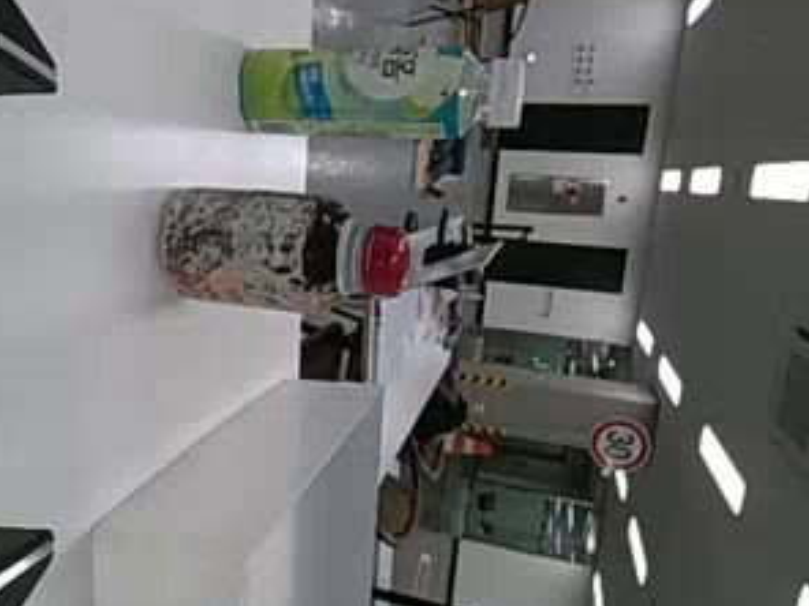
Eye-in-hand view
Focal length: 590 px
<question>gripper aperture needed for the bottle seen at (263, 249) in cm? Roughly is fine. Format: JSON</question>
<answer>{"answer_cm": 6}</answer>
<question>In this picture, how far from the camera is the bottle seen at (263, 249) in cm? Roughly is fine. Format: JSON</question>
<answer>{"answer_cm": 30}</answer>
<question>Give the true size of the bottle seen at (263, 249) along its longest axis. (Unit: cm) Roughly is fine. Format: JSON</question>
<answer>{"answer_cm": 13}</answer>
